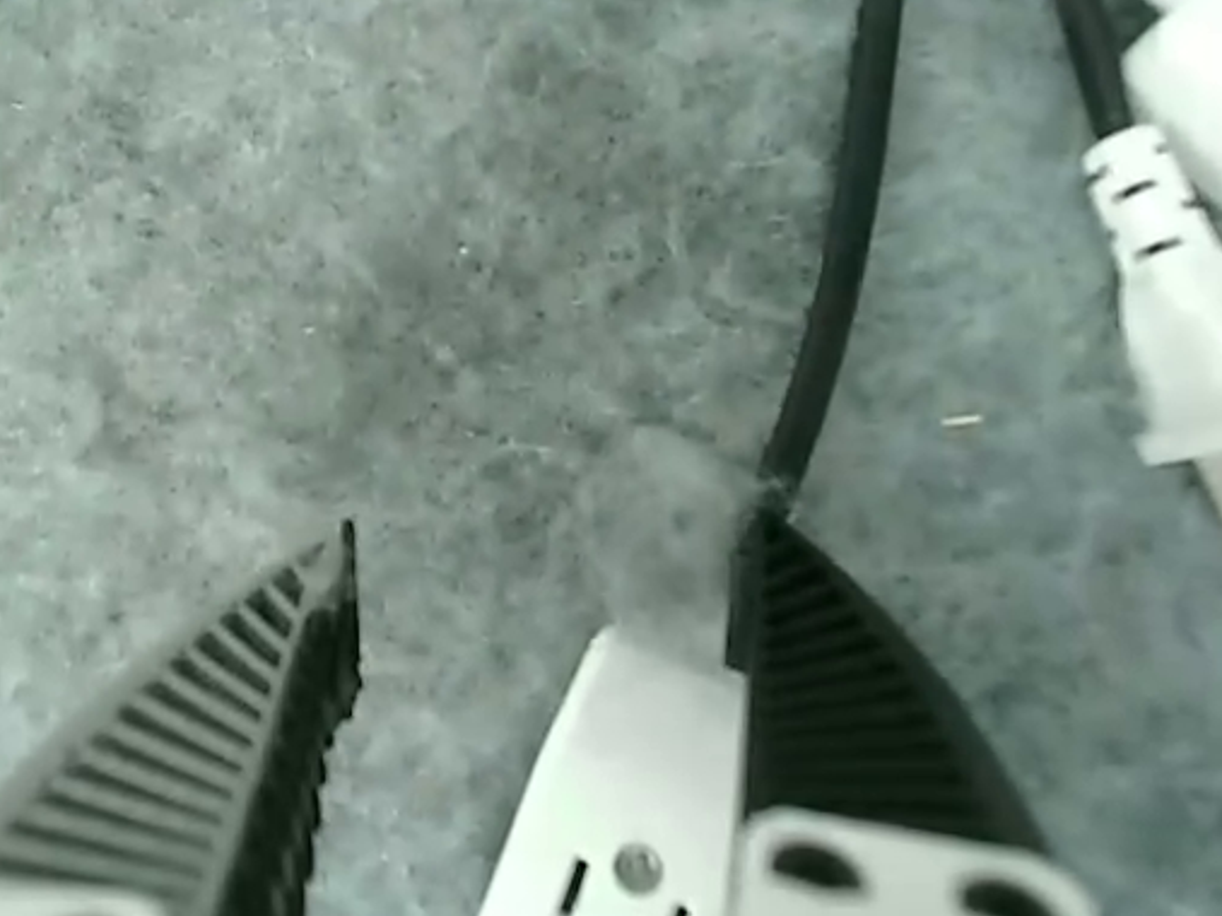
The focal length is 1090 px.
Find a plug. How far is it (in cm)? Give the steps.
Pixel: (1184, 283)
Endpoints: (1147, 125), (1210, 454)
Apparent span = √((1210 − 1147)² + (454 − 125)²) = 335 px
Physical span ≈ 4.1 cm
Depth = focal length × physical span ÷ apparent span = 1090 × 4.1 ÷ 335 = 13.3 cm
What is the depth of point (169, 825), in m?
0.08
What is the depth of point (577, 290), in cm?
14.8
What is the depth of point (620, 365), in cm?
14.7
